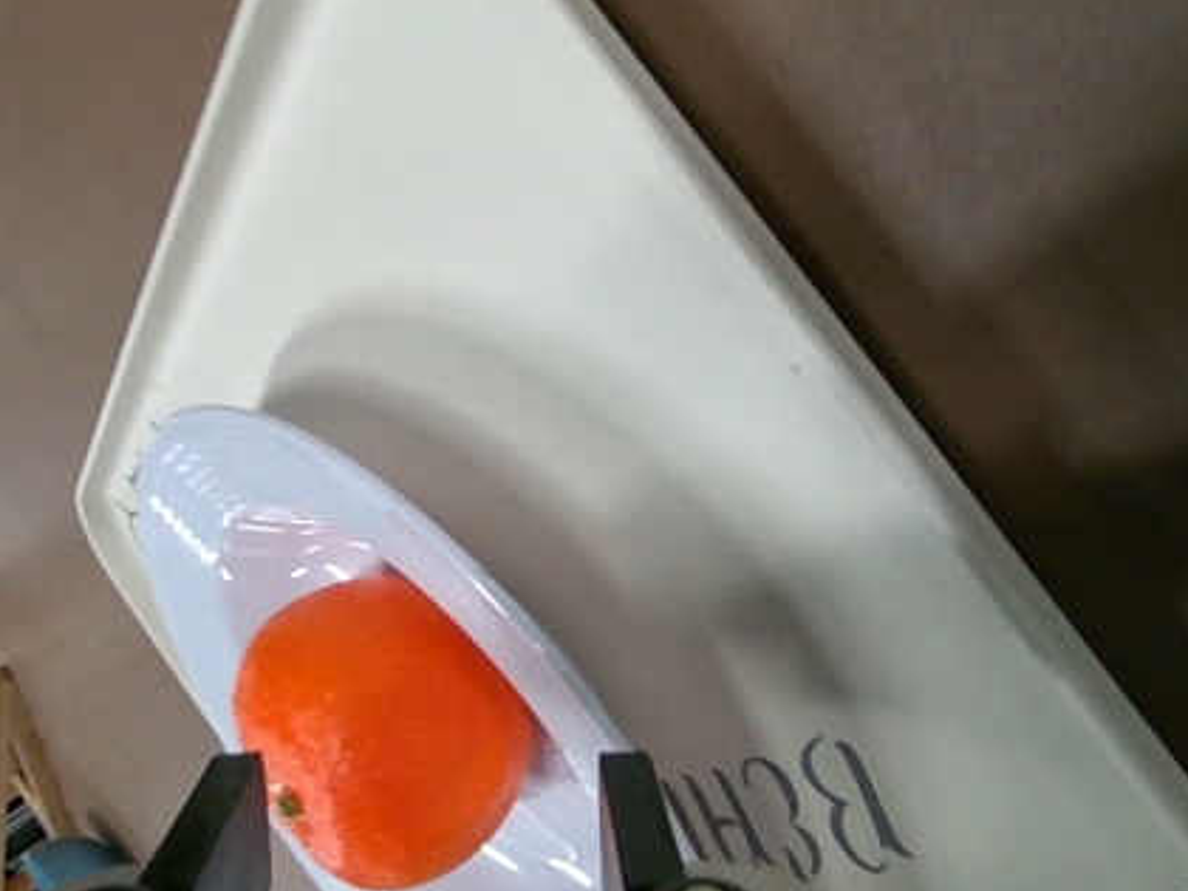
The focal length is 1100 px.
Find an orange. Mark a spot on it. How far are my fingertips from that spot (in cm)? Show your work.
Where the fingertips would meet: pixel (430, 801), depth: about 16.4 cm
Orange: pixel (383, 734), depth: about 24.1 cm
Ahead = object depth - fingertip depth = 24.1 - 16.4 = 7.7 cm
Right of the fingertips: about -1.5 cm
Down from the fingertips: about 1.3 cm
Distance = sqrt(ahead^2 + right^2 + down^2) = sqrt(7.7^2 + (-1.5)^2 + 1.3^2) = 8.0 cm
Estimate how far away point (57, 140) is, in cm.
33.3
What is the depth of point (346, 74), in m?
0.217
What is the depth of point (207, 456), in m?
0.269
